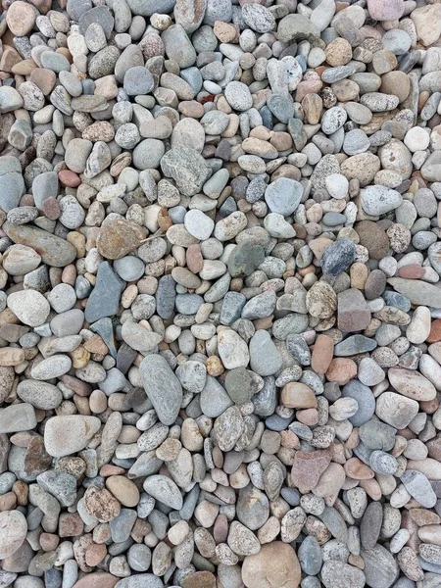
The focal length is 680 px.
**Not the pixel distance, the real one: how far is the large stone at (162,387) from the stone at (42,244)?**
19.4 cm

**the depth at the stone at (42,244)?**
70.8 cm

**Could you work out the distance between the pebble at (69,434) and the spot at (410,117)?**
50.5 cm

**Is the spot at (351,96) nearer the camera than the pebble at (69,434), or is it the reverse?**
the pebble at (69,434)

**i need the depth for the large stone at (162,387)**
67.8 cm

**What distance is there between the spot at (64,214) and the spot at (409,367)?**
39.5 cm

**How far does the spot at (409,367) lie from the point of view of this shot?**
71.0 cm

